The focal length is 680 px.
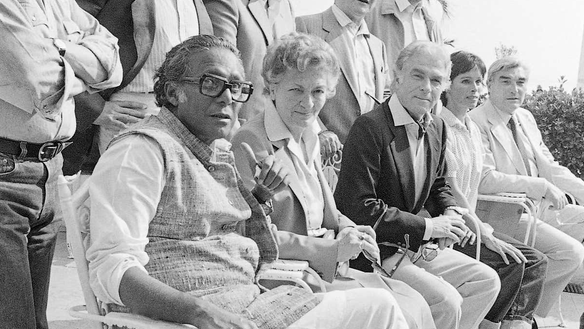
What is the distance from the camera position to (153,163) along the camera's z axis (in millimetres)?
1933

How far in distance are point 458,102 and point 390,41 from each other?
0.74 metres

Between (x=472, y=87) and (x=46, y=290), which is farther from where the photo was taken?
(x=472, y=87)

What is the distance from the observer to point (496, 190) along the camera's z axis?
4412 mm

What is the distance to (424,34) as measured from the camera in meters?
4.81

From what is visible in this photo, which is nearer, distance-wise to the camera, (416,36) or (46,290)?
(46,290)

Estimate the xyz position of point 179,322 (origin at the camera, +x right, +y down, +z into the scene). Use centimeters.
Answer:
(-29, 41, 176)

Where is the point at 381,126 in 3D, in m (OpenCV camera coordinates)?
(0.43, -0.18, 3.27)

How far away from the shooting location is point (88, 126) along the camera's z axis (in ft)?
9.44

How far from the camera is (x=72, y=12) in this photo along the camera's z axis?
2.45 metres

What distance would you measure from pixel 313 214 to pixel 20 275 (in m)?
1.17

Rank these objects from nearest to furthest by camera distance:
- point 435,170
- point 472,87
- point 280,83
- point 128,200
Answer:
point 128,200 → point 280,83 → point 435,170 → point 472,87

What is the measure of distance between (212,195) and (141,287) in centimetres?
41

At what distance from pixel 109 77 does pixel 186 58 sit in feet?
1.17

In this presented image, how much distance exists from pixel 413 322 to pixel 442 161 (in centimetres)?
116

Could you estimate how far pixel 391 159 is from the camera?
3.24 metres

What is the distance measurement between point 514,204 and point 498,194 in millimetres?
148

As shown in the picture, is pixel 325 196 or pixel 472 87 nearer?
pixel 325 196

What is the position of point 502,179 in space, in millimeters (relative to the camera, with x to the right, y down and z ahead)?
(1347, 93, 4421)

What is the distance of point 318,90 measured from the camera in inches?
114

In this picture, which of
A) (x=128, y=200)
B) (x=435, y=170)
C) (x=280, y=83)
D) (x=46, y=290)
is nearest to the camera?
(x=128, y=200)

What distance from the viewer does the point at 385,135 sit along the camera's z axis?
326 centimetres

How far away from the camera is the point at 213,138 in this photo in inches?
85.2
